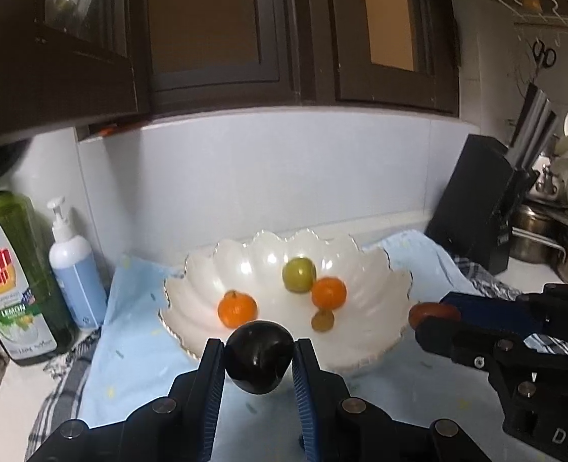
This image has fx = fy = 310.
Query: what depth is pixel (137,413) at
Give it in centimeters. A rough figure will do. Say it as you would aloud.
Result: seven centimetres
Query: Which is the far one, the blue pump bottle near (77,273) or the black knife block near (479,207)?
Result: the black knife block
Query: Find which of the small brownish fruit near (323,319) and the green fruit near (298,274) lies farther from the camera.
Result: the green fruit
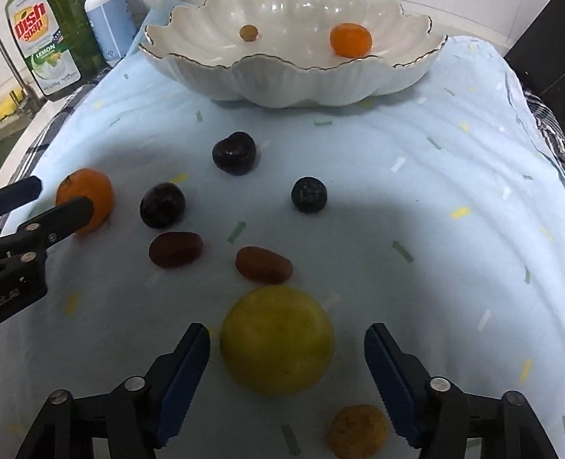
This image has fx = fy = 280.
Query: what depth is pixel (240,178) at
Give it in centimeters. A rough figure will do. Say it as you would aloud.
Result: eighteen centimetres
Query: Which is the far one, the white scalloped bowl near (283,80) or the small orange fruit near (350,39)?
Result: the small orange fruit
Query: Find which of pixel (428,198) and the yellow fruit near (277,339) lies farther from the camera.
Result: pixel (428,198)
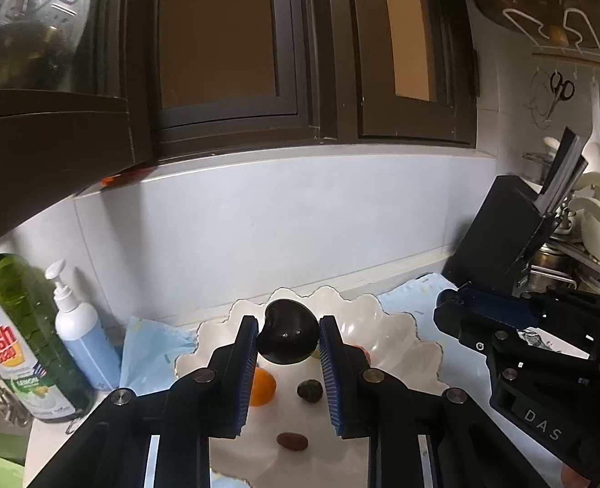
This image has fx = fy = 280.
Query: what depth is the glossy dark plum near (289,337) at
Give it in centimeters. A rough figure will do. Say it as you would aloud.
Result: eleven centimetres
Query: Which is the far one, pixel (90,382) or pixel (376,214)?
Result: pixel (376,214)
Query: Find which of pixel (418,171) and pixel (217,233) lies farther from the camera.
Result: pixel (418,171)
